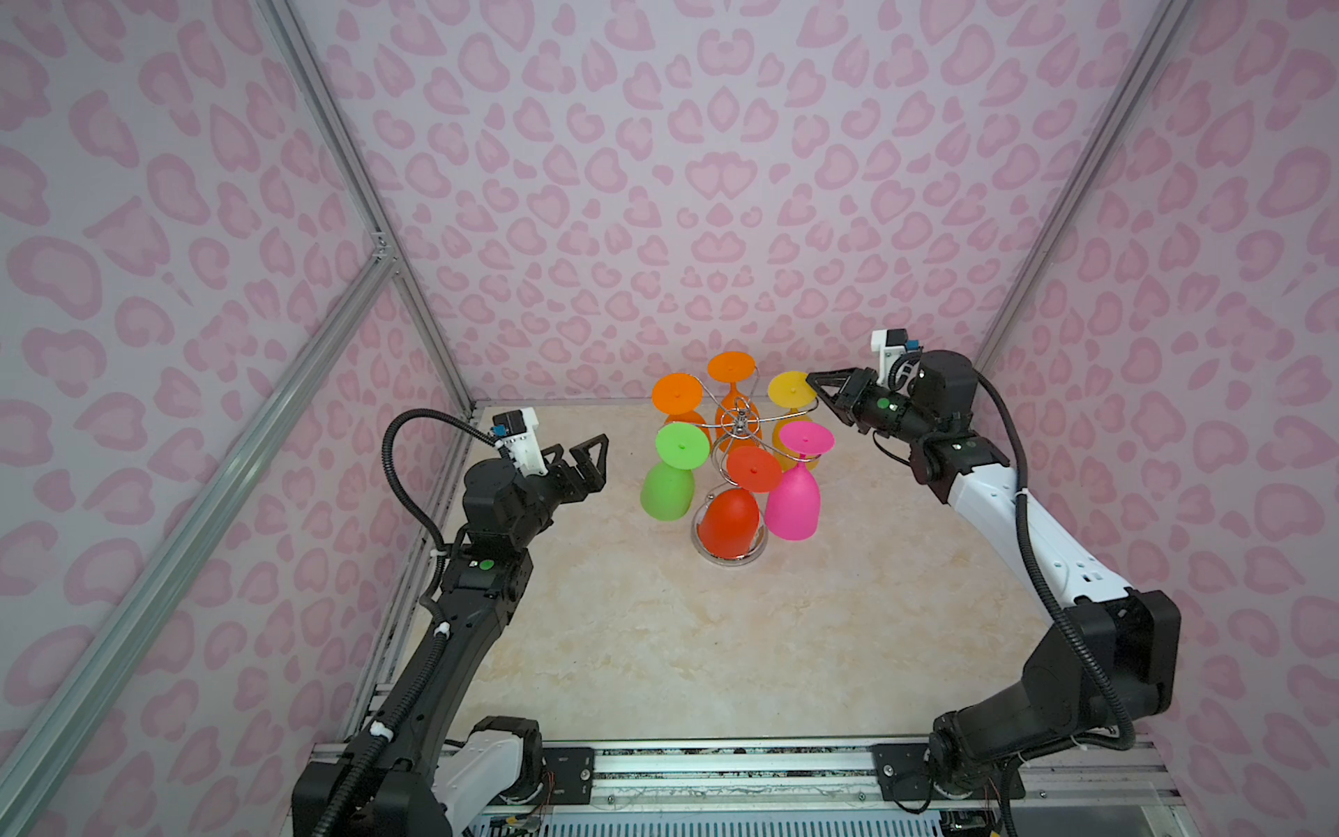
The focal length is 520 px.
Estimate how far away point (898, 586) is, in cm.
93.9
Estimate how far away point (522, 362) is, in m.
1.177
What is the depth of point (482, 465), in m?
0.597
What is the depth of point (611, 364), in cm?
118.6
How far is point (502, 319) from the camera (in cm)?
109.1
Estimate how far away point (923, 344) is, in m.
1.156
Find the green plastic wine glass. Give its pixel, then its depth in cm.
(681, 448), 71.2 cm
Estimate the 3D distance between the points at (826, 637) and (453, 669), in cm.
61.4
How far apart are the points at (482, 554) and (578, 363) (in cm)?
64.7
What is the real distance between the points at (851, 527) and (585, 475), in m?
0.572
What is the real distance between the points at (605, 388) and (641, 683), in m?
0.668
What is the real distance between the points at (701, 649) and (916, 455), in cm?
47.7
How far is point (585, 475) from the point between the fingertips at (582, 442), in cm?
9.7
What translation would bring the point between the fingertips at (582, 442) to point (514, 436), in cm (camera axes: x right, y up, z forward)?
-6.2, 0.7, -11.8
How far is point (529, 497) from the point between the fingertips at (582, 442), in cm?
14.5
